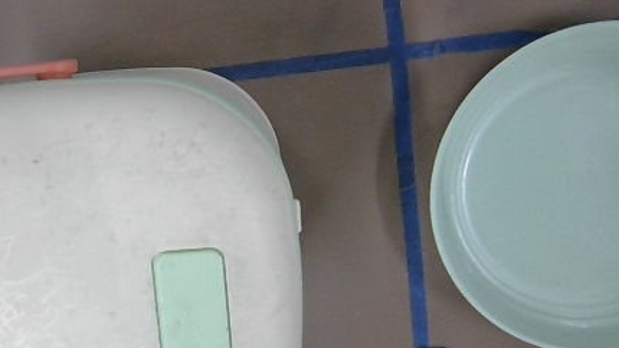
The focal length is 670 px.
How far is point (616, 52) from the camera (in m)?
0.38
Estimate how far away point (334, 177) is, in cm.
41.9
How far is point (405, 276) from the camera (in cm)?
42.7
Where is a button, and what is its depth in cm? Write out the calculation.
Location: (192, 307)
Edges: (155, 312), (228, 305)
Apparent span = sqrt((228 - 155)^2 + (312 - 305)^2) = 73 px
Physical span ≈ 2.6 cm
Depth = focal length * physical span / apparent span = 670 * 2.6 / 73 = 23.9 cm
